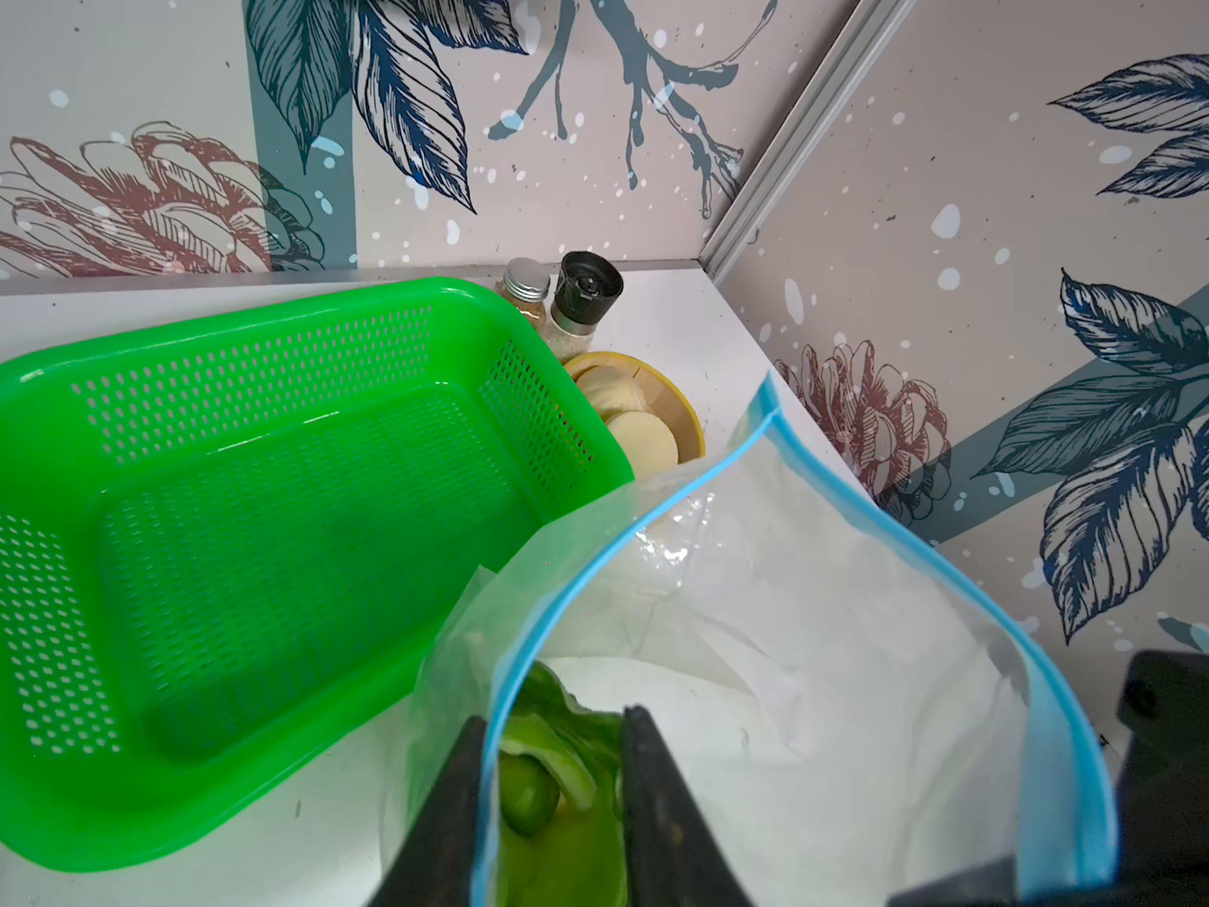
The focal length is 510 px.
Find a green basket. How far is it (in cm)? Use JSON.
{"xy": [214, 508], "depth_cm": 37.3}
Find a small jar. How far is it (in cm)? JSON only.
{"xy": [527, 278], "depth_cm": 46.0}
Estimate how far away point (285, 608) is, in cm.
35.4
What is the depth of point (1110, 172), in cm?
48.2
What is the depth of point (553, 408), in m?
0.435
